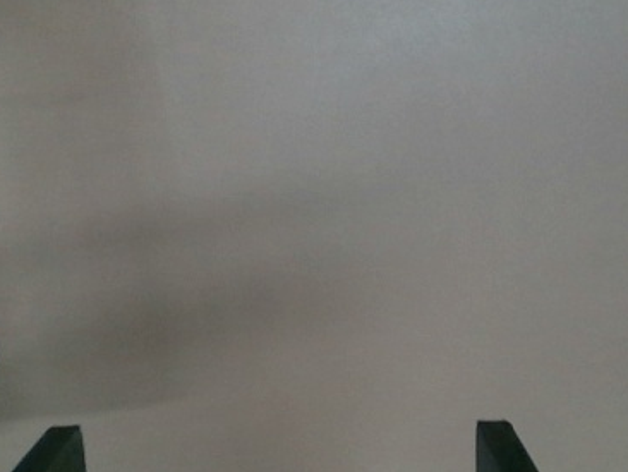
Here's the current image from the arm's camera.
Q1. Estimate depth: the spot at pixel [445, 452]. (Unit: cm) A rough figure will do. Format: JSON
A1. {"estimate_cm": 67}

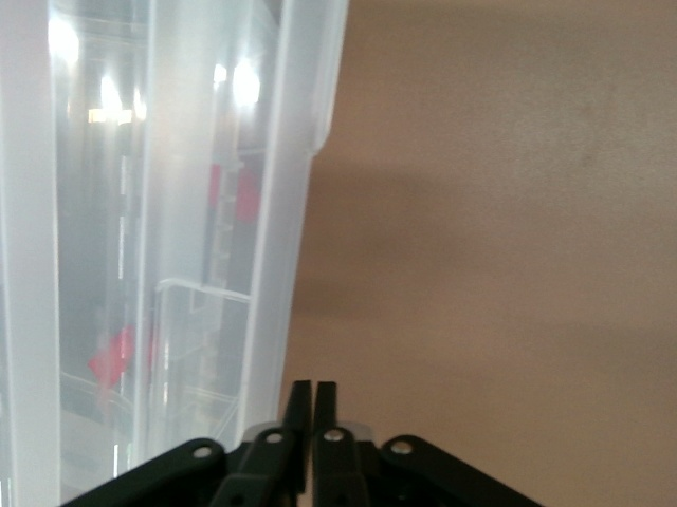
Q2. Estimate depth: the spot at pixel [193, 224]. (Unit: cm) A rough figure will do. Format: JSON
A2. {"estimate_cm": 24}

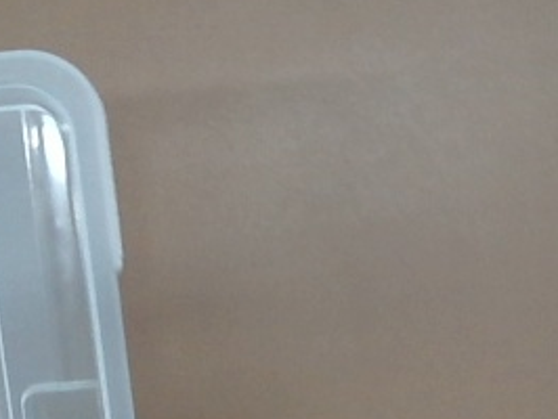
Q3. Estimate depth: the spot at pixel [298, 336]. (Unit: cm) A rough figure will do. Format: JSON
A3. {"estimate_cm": 55}

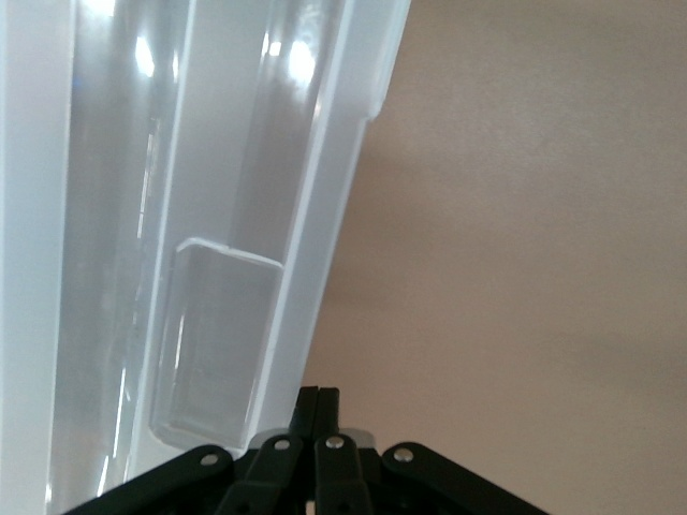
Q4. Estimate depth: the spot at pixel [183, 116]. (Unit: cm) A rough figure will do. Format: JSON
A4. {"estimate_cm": 24}

